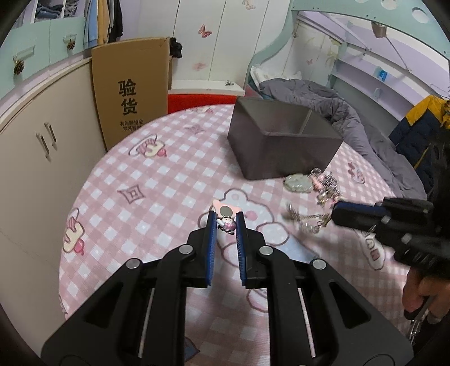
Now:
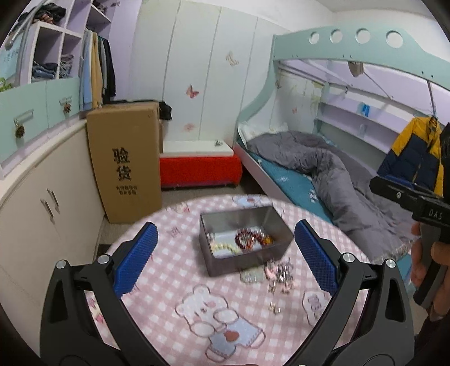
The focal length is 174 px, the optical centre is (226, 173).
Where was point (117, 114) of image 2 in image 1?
[126, 45]
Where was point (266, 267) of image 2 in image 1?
[312, 176]
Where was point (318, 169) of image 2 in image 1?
[333, 118]
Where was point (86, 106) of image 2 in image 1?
[91, 43]
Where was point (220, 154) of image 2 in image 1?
[231, 93]
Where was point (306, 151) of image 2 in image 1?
[322, 99]
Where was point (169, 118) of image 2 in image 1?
[179, 56]
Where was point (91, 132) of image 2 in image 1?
[95, 65]
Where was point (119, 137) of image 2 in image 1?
[126, 68]
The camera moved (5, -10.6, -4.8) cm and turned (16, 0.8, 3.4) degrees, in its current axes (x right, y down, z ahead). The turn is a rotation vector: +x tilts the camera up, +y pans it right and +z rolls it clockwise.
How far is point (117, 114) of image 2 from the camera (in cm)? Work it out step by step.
In image 1: (126, 45)
Lens distortion: too large to triangulate
Estimated depth ≈ 76.8 cm
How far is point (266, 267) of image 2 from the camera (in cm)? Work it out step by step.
In image 1: (312, 176)
Lens distortion: too large to triangulate
Estimated depth ≈ 26.7 cm
